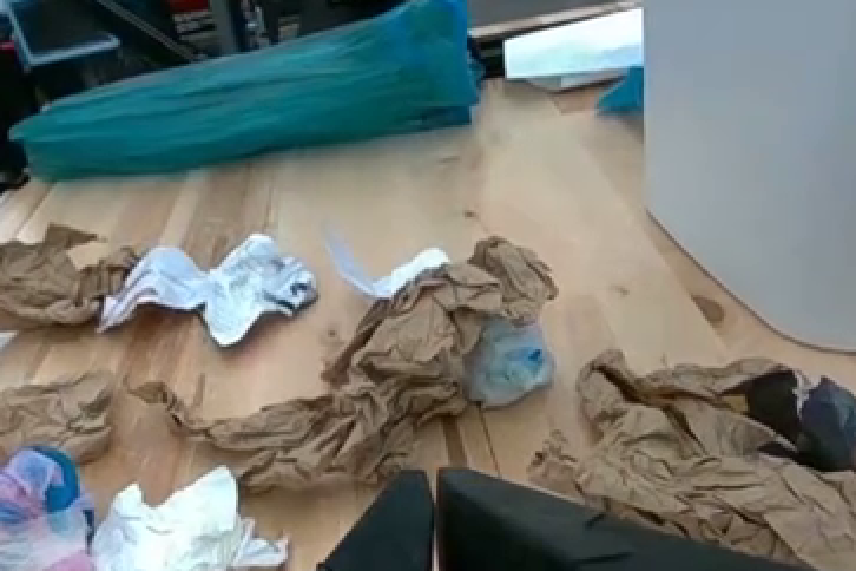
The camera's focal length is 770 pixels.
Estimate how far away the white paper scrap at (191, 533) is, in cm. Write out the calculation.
Real size ≈ 6.4 cm
Endpoints: (93, 554), (250, 521)
Size in pixels = √((250 − 93)² + (554 − 521)²) = 160 px
Depth = focal length × real size ÷ size in pixels = 770 × 6.4 ÷ 160 = 30.8 cm
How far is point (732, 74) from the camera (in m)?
0.326
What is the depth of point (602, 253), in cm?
42.9
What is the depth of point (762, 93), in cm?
30.8
